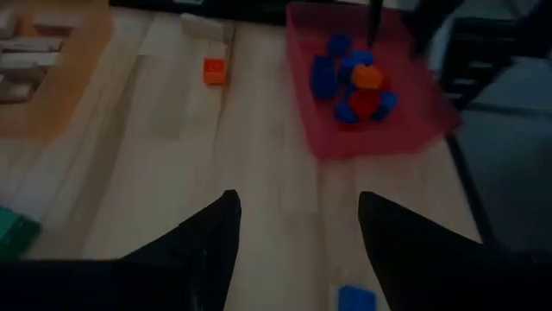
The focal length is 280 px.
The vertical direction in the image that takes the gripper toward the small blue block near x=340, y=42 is up.
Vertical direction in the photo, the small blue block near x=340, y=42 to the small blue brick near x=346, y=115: down.
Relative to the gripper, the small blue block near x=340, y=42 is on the right.
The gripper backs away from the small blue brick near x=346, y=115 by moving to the left.
